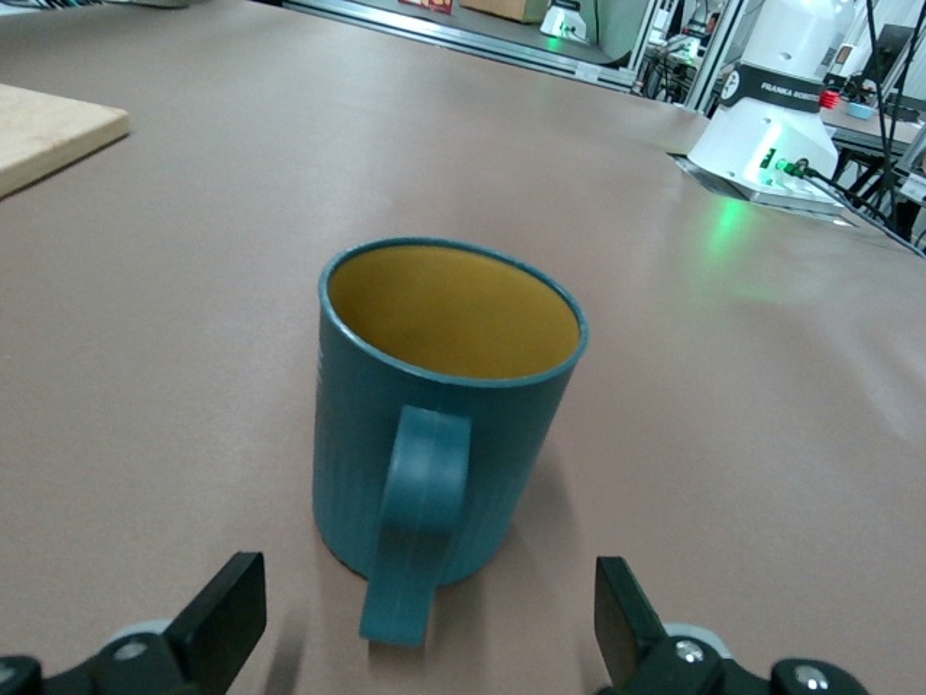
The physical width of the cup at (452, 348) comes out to 6.9 cm.
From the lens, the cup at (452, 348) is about 21.9 cm away.
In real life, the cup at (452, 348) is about 11.8 cm long.
